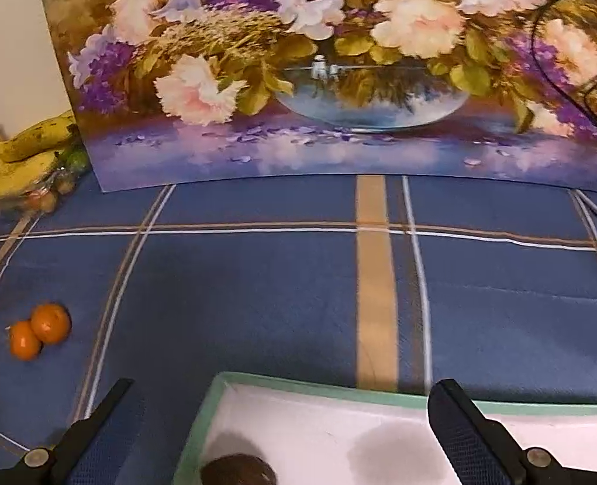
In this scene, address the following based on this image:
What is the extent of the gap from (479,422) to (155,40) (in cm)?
35.0

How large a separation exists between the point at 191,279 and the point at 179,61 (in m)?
0.197

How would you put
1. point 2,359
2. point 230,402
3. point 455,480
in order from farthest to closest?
point 2,359, point 230,402, point 455,480

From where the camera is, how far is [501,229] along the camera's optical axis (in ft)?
0.902

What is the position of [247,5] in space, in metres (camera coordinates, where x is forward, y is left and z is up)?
(0.250, 0.039, 0.199)

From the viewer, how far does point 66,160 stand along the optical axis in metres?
0.373

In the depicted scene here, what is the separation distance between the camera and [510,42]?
0.768 ft

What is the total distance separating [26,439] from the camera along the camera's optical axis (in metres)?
0.193

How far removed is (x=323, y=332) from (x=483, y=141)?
23.0 cm

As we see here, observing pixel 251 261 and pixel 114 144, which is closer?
pixel 251 261

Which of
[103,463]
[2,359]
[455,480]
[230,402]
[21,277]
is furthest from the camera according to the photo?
[21,277]

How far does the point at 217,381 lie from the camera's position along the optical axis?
0.191 metres

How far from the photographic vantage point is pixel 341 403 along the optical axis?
0.191 metres

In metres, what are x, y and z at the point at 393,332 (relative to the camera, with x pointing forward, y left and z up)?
(0.223, -0.062, -0.057)

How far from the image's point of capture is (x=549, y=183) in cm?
30.4

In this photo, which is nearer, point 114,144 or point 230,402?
point 230,402

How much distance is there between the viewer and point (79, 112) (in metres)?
0.317

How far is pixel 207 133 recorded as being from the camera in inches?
12.89

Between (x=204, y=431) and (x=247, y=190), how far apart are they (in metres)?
0.226

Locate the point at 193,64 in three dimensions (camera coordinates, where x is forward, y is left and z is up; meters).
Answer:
(0.285, 0.091, 0.163)

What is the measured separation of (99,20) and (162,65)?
87 mm

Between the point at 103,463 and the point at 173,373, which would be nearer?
the point at 103,463

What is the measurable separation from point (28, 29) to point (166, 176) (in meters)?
0.303
